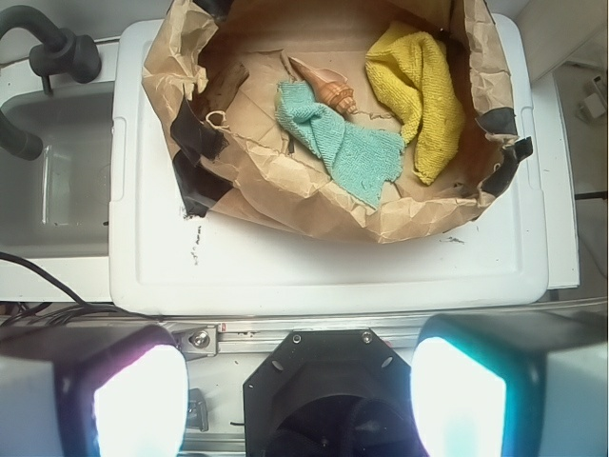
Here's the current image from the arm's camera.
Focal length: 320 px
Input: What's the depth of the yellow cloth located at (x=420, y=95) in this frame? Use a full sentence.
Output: By my estimate, the yellow cloth located at (x=420, y=95) is 28.2cm from the camera.
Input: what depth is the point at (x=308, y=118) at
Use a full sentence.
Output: The photo places the point at (x=308, y=118) at a depth of 30.1cm.
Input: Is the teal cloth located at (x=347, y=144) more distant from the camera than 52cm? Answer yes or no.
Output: no
